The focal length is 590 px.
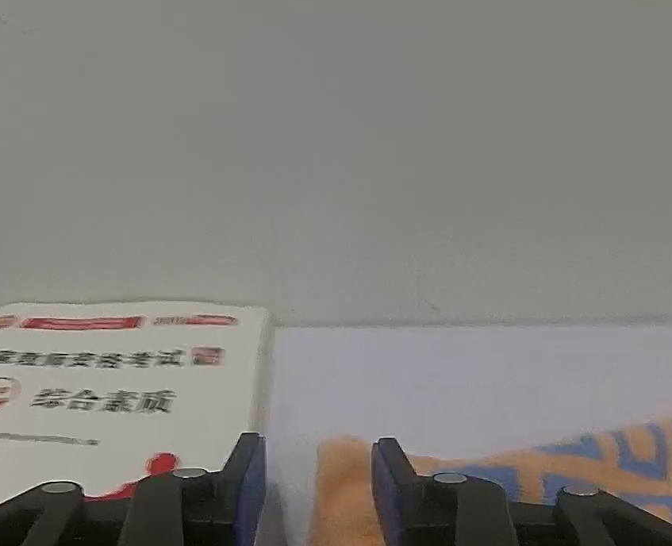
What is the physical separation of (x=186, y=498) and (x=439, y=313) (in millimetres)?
306

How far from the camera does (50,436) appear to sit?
0.856ft

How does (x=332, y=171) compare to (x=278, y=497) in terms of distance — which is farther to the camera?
(x=332, y=171)

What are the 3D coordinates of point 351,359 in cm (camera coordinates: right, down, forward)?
(0.9, 5.3, 36.7)

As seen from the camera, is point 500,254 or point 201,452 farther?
point 500,254

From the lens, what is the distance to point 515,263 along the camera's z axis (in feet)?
1.24

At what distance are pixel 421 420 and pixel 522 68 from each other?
0.708 ft

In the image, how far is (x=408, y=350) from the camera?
375 mm

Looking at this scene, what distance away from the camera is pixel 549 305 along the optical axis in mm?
386

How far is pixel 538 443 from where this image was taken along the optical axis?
297 mm

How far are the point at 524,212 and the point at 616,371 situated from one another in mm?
119

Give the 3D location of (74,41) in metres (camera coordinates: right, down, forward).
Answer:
(-0.157, -0.145, 0.319)

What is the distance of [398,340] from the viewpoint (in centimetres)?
38.4

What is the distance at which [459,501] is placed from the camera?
97mm

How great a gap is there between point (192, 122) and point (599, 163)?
0.838 feet

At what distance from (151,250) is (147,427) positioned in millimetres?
136

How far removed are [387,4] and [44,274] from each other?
0.28m

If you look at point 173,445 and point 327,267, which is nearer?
point 173,445

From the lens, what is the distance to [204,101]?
0.34 metres

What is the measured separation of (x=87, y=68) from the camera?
32.6 cm

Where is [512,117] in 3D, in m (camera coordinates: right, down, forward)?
(0.107, -0.096, 0.344)
